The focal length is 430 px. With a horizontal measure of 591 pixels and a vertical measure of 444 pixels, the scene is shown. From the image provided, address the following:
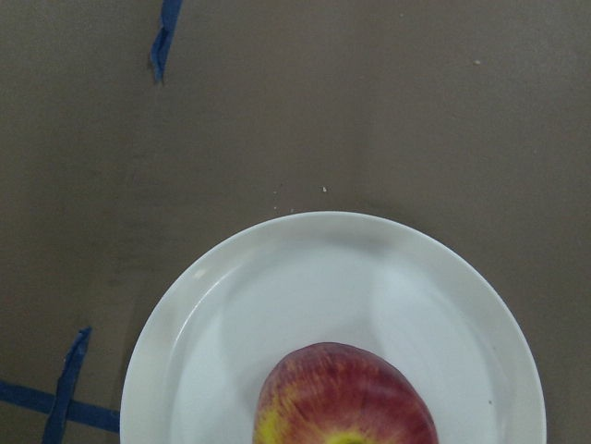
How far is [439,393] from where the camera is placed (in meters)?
0.20

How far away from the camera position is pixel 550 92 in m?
0.21

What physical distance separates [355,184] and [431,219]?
0.04 m

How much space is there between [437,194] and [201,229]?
0.12 m

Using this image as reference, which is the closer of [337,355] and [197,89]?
[337,355]

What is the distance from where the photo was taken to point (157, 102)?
221 mm

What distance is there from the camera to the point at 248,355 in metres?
0.20

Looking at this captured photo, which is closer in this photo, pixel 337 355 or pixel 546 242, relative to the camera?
pixel 337 355

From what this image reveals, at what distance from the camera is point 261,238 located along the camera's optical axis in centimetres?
19.7

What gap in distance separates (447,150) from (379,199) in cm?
4.2

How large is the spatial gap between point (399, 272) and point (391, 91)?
0.299 ft

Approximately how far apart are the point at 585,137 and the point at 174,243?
0.696ft

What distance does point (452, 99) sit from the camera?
0.22 m

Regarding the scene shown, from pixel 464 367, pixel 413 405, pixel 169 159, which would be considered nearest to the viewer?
pixel 413 405

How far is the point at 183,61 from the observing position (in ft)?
0.73

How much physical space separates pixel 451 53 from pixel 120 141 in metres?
0.17

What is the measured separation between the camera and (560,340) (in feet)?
0.67

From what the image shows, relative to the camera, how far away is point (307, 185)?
21.4 centimetres

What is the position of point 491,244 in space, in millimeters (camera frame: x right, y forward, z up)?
(96, 209, -10)

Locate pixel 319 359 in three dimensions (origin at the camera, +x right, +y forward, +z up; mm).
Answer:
(9, 157, -49)

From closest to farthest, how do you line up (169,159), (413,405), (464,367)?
(413,405), (464,367), (169,159)

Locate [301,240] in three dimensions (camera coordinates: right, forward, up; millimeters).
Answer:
(3, 201, -8)
